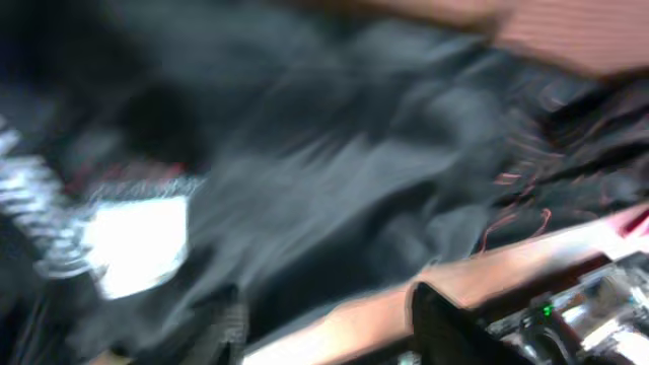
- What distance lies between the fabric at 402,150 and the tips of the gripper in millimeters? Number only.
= 95
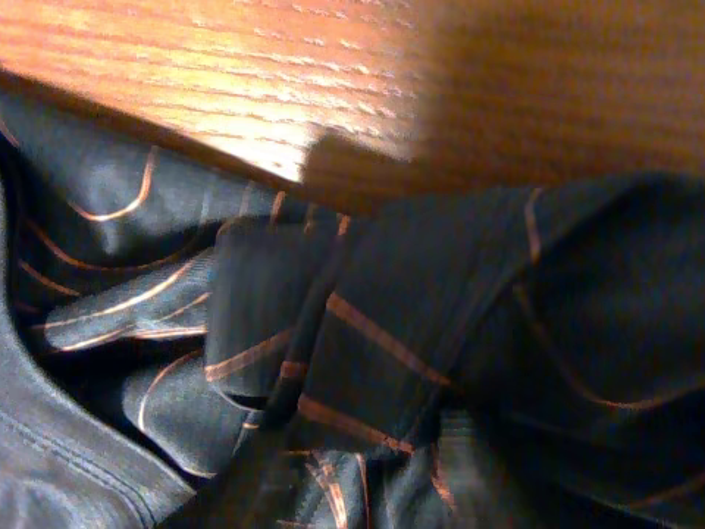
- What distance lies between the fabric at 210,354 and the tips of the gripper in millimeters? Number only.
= 35
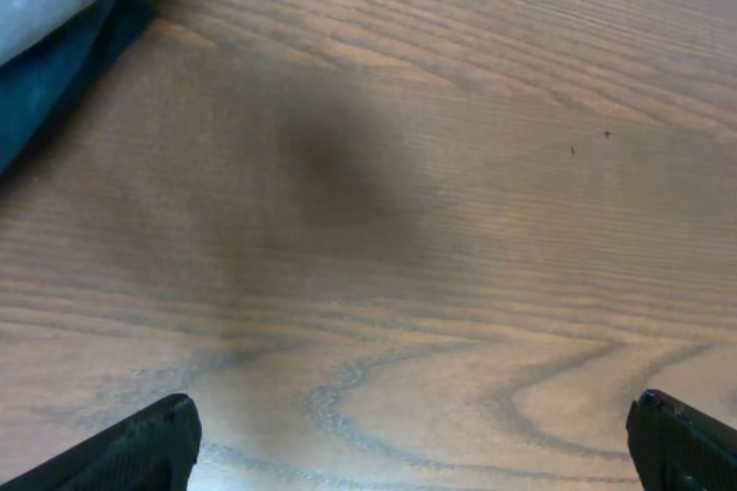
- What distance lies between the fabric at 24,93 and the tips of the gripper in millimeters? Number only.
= 220
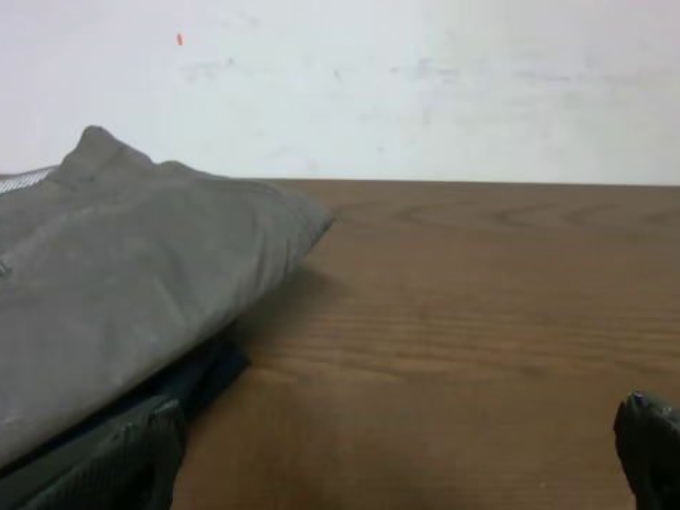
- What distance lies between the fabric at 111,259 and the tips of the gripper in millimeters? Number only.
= 203
